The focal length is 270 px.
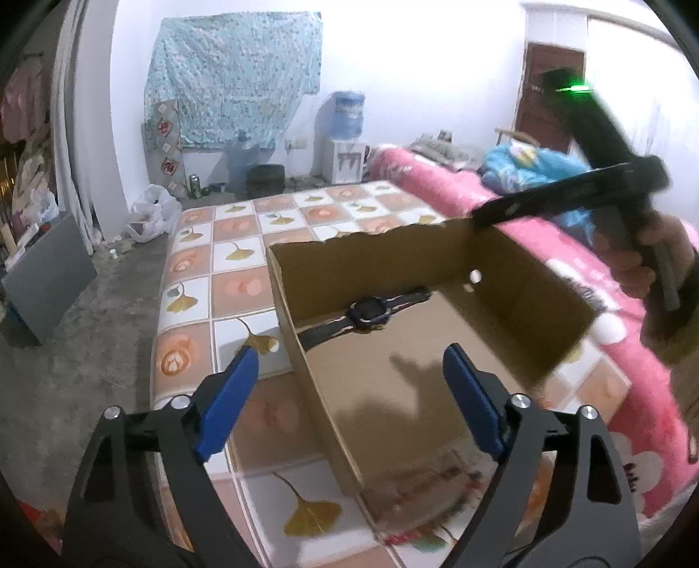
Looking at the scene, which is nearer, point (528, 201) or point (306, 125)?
point (528, 201)

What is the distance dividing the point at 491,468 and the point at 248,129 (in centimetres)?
219.0

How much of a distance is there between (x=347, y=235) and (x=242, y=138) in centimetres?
193.6

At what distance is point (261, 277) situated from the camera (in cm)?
38.5

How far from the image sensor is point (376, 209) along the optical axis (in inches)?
23.59

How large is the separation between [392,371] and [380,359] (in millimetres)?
20

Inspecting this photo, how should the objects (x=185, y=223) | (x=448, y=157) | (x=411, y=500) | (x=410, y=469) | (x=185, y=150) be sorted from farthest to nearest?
(x=185, y=150), (x=448, y=157), (x=185, y=223), (x=410, y=469), (x=411, y=500)

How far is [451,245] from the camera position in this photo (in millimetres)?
358

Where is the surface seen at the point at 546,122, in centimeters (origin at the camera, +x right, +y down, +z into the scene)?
(213.5, -171.7, 197.5)

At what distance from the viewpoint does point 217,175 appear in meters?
1.784

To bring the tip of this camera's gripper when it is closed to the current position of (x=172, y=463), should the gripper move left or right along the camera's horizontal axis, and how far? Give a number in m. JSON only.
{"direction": "left", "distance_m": 0.046}

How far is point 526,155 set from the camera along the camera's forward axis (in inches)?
29.30

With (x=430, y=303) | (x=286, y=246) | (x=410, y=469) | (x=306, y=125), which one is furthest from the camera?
(x=306, y=125)

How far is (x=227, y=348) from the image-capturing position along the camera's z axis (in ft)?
0.922

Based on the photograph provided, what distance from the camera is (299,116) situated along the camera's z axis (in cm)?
177.1

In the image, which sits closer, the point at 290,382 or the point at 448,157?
the point at 290,382

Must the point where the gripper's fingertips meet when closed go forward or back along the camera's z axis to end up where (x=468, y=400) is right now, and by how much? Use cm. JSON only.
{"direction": "back", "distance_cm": 4.6}

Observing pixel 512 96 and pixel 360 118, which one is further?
pixel 512 96

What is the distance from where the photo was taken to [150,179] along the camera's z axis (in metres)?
1.464

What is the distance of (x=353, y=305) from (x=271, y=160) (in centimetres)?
196.3

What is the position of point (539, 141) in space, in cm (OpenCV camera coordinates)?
(210.0, -154.5, 216.5)

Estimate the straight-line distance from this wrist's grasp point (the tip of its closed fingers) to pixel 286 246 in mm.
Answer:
157

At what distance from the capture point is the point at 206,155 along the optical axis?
1658 mm

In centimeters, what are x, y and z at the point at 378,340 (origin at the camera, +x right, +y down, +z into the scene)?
(3.2, 7.2, 31.0)

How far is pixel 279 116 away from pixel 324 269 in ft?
6.390

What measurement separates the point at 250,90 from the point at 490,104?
7.900 ft

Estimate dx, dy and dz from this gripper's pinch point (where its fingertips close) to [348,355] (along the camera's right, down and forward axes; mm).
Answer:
(-3, 49, 161)
